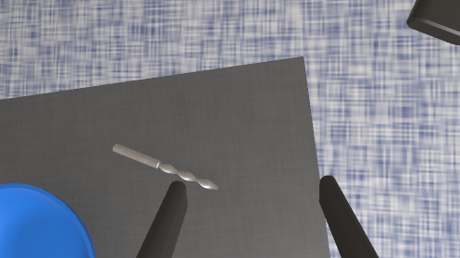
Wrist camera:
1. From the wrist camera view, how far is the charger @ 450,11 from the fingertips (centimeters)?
15.6cm in a straight line.
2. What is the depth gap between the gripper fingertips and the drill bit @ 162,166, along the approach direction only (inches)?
2.5in more.
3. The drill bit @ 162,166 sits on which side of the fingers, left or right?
Left, no doubt.
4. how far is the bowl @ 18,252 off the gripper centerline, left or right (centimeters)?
For the bowl @ 18,252: 17.9cm left.
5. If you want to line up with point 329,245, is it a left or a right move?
For point 329,245, it's right.
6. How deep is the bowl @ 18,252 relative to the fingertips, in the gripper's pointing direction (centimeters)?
6.1cm from the fingertips.
